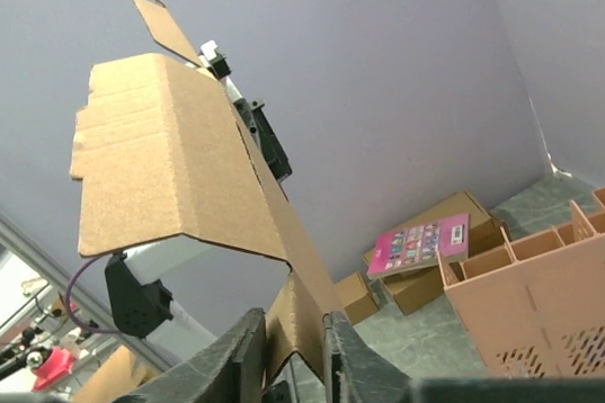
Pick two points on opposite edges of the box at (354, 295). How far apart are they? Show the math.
Actual span ≈ 10.5 cm
Opposite edges: (345, 277), (366, 317)
Span in the image = sqrt((366 - 345)^2 + (317 - 277)^2) = 45 px
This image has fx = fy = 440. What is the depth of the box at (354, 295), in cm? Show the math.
Depth = focal length * actual span / span in the image = 440 * 10.5 / 45 = 102.7 cm
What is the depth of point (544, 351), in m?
0.56
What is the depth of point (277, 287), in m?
1.05
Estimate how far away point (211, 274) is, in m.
1.00
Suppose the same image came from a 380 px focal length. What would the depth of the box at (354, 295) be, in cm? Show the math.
Depth = focal length * actual span / span in the image = 380 * 10.5 / 45 = 88.7 cm
